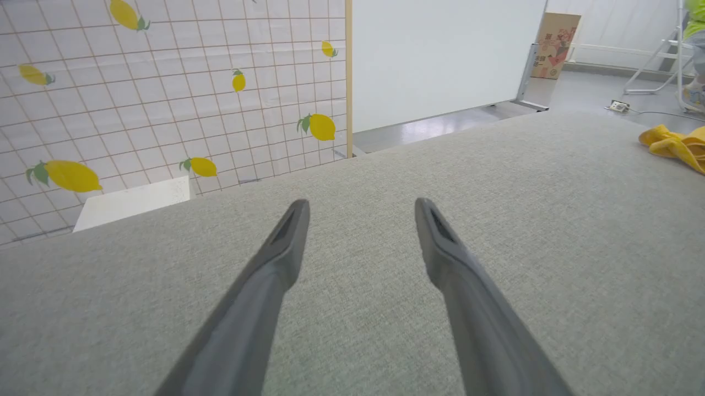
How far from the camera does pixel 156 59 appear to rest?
0.520 m

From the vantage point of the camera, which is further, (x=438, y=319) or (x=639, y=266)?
(x=639, y=266)

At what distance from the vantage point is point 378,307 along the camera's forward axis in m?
0.142

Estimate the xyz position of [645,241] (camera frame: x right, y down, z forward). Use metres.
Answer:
(0.211, 0.038, 0.183)

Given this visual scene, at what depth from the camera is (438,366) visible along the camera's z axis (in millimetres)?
118

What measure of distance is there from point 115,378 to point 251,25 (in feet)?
2.141

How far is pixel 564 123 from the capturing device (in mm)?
415

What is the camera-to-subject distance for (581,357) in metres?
0.120

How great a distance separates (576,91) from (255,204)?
278.2 cm

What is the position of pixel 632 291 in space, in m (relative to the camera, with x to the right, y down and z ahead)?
(0.164, 0.060, 0.148)

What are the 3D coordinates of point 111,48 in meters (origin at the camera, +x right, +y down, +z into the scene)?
(-0.456, -0.266, 0.475)

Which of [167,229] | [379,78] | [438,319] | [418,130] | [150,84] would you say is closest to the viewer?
[438,319]

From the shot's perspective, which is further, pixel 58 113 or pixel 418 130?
pixel 418 130

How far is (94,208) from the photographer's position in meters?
0.561

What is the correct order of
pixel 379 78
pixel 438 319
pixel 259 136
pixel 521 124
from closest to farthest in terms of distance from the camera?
pixel 438 319
pixel 521 124
pixel 259 136
pixel 379 78

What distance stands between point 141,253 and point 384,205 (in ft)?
0.587

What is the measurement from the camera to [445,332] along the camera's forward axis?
0.428 ft

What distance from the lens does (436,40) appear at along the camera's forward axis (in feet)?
3.278

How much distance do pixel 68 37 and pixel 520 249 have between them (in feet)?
2.423

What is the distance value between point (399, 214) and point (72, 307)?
0.698ft

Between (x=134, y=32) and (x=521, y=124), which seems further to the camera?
(x=134, y=32)

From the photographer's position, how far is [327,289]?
0.151 m

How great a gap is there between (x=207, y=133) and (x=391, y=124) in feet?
2.295
